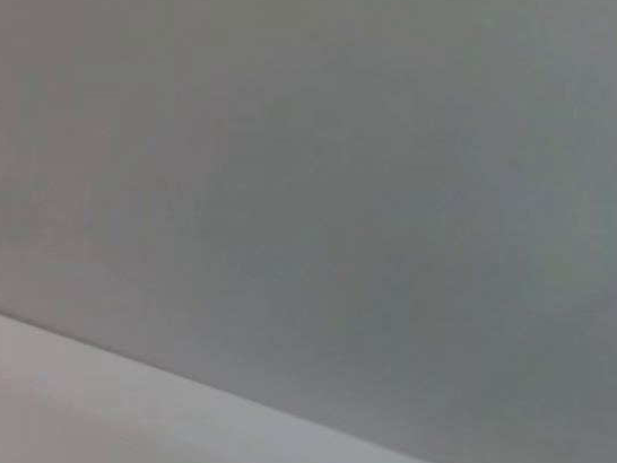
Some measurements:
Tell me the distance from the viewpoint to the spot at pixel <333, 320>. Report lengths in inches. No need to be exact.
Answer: The depth is 15 inches.
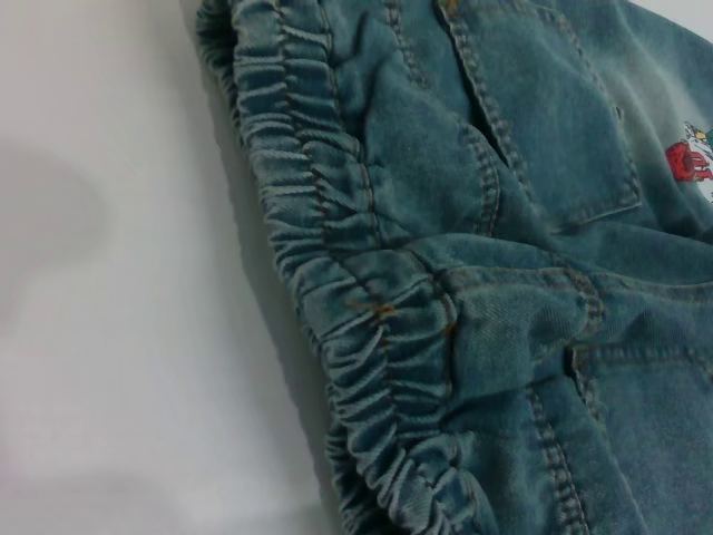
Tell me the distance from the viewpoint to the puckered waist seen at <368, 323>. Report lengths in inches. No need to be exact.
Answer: The depth is 10 inches.
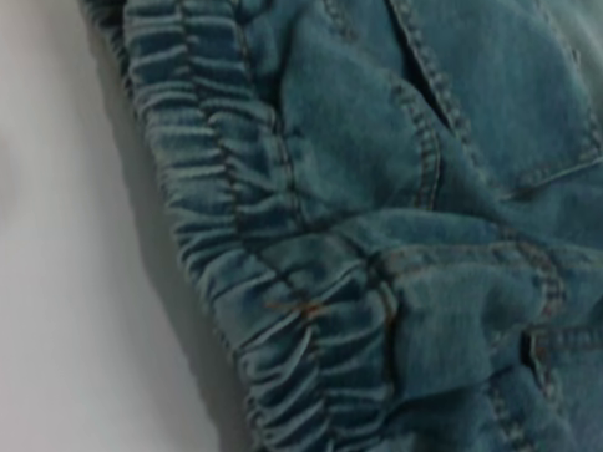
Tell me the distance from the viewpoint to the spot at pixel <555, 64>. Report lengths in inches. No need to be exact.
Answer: The depth is 15 inches.
